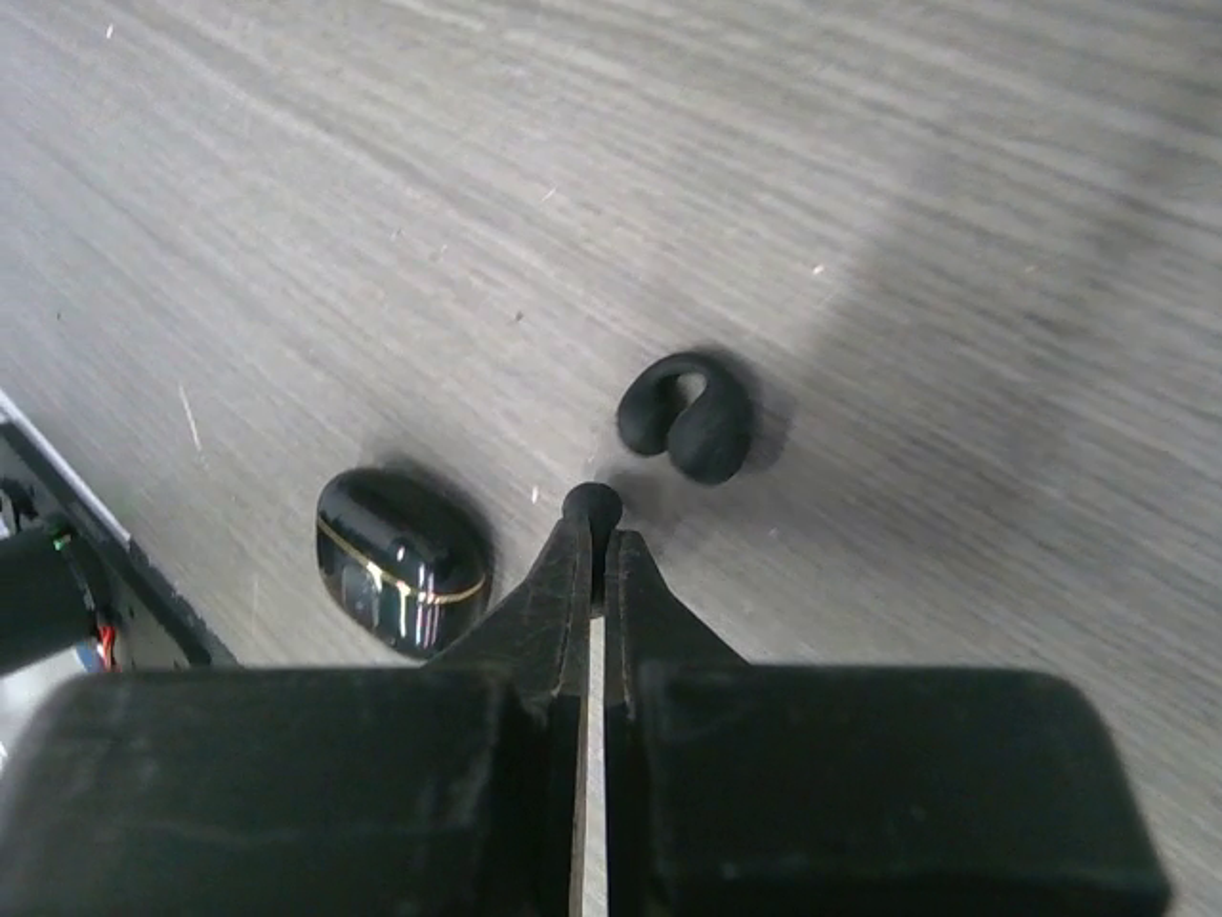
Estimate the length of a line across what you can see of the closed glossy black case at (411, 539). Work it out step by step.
Real span ≈ 4.2 cm
Opposite edges: (353, 620), (443, 496)
Apparent span = √((443 - 353)² + (620 - 496)²) = 153 px
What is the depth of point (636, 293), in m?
0.144
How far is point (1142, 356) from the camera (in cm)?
10.0
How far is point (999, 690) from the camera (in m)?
0.034
